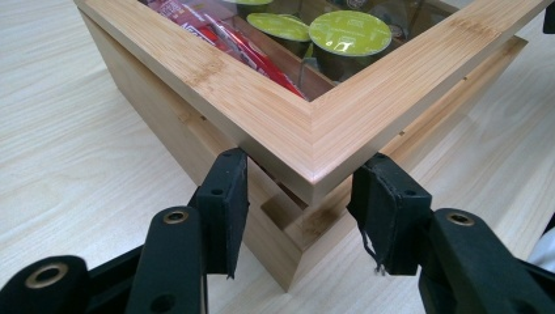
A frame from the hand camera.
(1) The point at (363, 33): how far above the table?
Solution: 8cm
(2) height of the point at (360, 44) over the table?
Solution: 8cm
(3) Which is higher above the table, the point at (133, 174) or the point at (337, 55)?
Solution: the point at (337, 55)
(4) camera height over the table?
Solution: 18cm
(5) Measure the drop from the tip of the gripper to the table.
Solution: 8cm
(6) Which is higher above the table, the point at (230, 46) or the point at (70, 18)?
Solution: the point at (230, 46)
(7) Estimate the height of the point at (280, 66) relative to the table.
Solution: 7cm
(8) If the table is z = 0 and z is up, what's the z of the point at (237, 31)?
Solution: 7cm
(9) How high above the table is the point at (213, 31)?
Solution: 8cm
